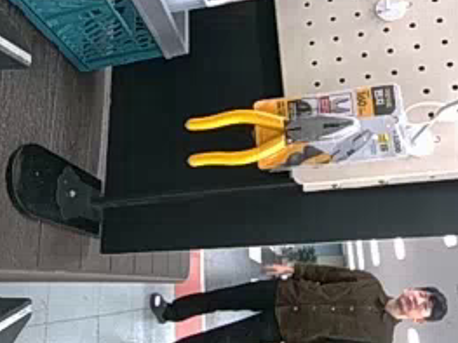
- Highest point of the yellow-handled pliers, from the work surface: 9.5 inches
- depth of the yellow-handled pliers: 14.4 inches
